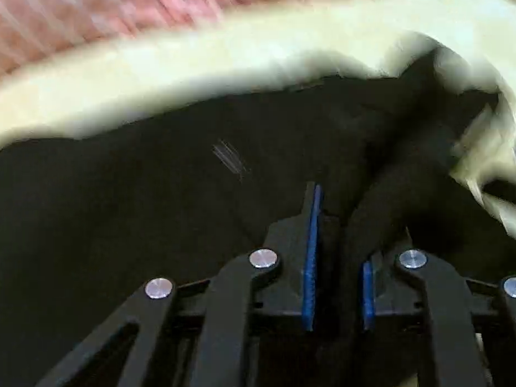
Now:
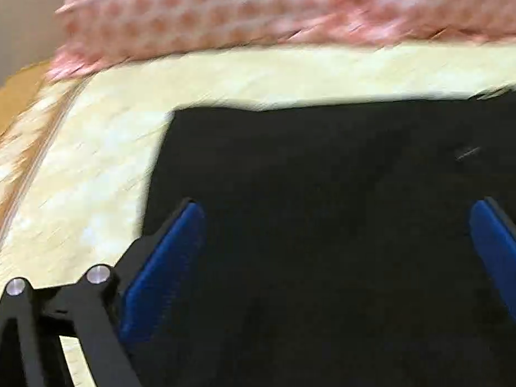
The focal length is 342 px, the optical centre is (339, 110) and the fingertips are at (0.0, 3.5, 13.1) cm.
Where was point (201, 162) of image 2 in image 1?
[2, 206]
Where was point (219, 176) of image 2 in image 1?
[14, 220]
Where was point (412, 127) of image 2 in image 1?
[175, 139]
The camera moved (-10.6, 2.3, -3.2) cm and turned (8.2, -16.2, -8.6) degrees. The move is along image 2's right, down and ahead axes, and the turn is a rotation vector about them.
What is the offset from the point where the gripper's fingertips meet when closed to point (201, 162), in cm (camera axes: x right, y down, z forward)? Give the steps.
In image 1: (2, 206)
Lens distortion: too large to triangulate
Depth by eye ≈ 23.8 cm
Right of the camera ≈ -10.3 cm
Down from the camera ≈ 3.9 cm
Offset = (right, down, depth) − fingertips = (-10.3, 3.9, 23.8) − (0.0, 3.5, 13.1) = (-10.3, 0.4, 10.7) cm
If I closed now, would that point be between the fingertips? no
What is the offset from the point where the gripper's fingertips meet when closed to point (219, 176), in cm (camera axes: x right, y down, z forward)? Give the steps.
In image 1: (14, 220)
Lens distortion: too large to triangulate
Depth by eye ≈ 22.8 cm
Right of the camera ≈ -8.5 cm
Down from the camera ≈ 4.6 cm
Offset = (right, down, depth) − fingertips = (-8.5, 4.6, 22.8) − (0.0, 3.5, 13.1) = (-8.5, 1.1, 9.7) cm
If I closed now, would that point be between the fingertips? no
